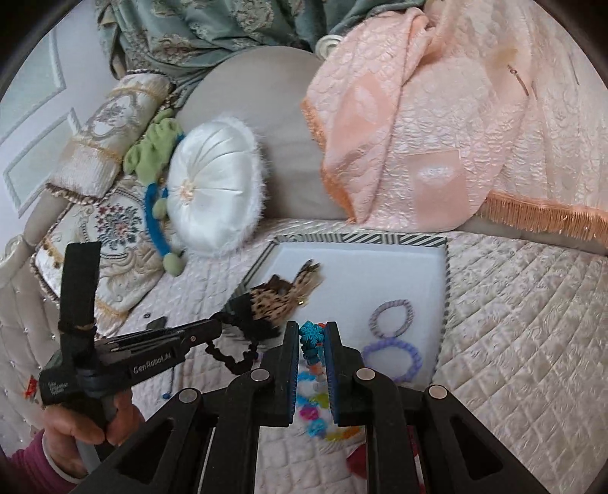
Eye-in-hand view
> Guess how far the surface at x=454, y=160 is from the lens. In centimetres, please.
27.6
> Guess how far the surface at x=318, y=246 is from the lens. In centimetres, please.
44.2
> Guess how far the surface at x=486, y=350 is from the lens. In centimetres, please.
20.6
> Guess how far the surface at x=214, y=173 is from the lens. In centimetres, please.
47.6
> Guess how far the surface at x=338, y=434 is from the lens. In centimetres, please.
20.5
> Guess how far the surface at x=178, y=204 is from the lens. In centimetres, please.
57.9
